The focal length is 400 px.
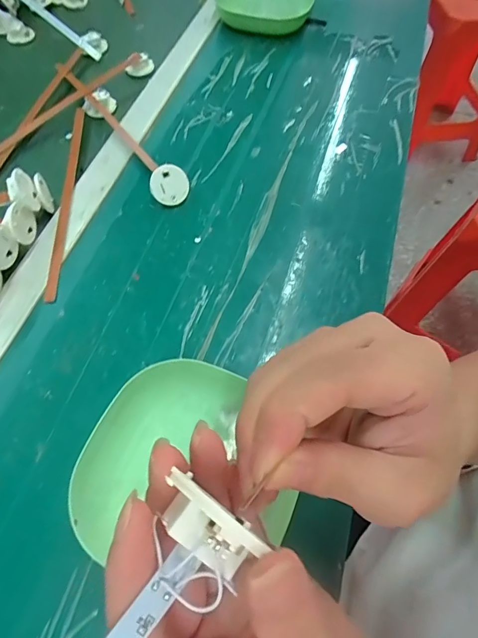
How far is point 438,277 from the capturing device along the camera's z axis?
0.865 meters

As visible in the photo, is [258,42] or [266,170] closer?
[266,170]

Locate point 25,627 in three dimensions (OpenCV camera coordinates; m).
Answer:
(-0.132, 0.191, 0.245)

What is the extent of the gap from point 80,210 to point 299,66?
1.223 feet

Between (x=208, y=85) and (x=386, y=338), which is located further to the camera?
(x=208, y=85)

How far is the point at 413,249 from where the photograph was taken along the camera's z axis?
1343 mm

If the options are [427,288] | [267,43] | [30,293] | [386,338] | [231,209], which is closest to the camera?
[386,338]

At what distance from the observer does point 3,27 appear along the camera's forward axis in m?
0.612

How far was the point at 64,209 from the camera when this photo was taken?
41.1cm

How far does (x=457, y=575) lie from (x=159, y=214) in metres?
0.393

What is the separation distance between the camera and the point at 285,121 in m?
0.483

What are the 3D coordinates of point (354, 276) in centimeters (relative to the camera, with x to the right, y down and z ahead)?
(11.0, -4.0, 37.7)

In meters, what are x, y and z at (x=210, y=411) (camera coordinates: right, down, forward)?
(-0.022, 0.072, 0.307)

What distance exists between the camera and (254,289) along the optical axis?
0.371 meters

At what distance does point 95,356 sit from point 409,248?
125.2 centimetres

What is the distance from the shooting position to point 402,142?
1.544ft

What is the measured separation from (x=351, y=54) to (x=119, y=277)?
487 mm

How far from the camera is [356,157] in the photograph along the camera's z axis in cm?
46.1

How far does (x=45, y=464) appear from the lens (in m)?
0.294

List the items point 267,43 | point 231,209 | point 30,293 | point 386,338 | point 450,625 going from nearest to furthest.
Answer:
1. point 386,338
2. point 450,625
3. point 30,293
4. point 231,209
5. point 267,43

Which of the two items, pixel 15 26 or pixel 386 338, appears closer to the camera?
pixel 386 338

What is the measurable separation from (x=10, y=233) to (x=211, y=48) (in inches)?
17.05

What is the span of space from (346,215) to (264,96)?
225 millimetres
